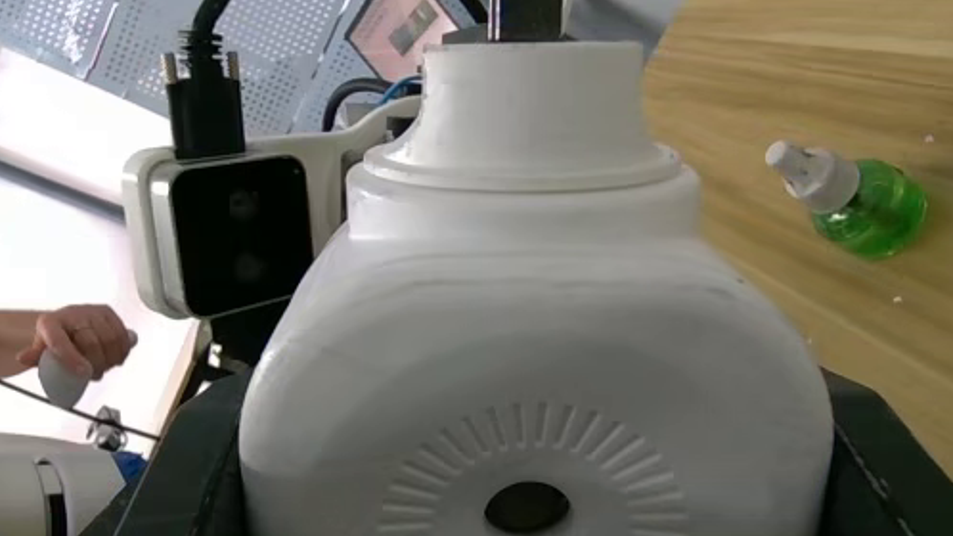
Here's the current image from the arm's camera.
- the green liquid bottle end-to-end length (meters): 0.064
